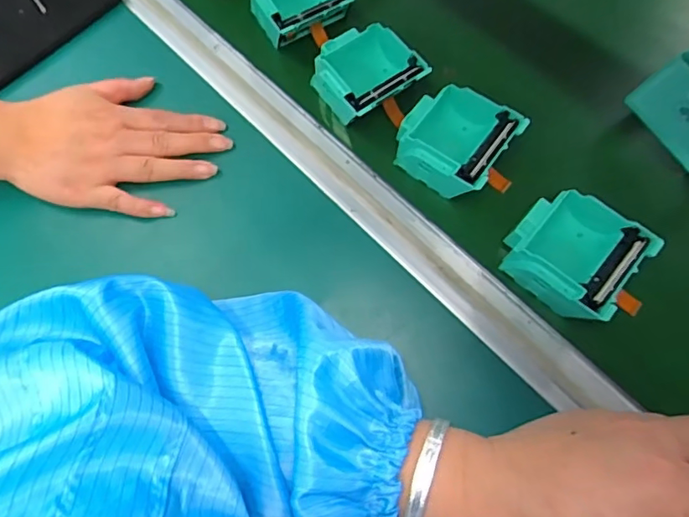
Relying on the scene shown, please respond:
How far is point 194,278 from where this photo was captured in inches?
16.05

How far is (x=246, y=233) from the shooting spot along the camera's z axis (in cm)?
41.3

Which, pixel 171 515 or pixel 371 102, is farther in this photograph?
pixel 371 102

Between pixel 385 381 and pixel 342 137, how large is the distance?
0.222m

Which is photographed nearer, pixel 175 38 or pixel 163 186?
pixel 163 186

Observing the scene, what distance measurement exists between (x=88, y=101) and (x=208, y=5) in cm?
15.9

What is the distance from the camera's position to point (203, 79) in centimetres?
45.2

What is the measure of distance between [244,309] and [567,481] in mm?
217

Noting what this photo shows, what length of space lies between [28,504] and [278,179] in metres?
0.273

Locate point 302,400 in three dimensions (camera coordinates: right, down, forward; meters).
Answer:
(-0.020, 0.067, 0.257)

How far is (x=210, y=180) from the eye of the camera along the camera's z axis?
1.373 ft

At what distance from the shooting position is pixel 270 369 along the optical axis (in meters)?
0.307

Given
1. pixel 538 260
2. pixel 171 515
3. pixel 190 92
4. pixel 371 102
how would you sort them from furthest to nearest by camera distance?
pixel 190 92, pixel 371 102, pixel 538 260, pixel 171 515

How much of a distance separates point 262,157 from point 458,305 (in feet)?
0.630

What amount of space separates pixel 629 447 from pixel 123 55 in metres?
0.477

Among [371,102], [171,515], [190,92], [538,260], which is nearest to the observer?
[171,515]

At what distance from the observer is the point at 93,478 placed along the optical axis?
21.9 cm

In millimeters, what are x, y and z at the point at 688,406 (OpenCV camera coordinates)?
(235, 100, 374)

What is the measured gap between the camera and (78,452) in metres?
0.217

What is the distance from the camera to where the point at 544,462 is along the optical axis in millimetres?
252

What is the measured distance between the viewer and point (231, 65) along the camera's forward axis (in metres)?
0.456

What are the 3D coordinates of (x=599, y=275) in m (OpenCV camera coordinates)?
(0.171, 0.011, 0.359)

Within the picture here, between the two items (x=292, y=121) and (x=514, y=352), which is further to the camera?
(x=292, y=121)
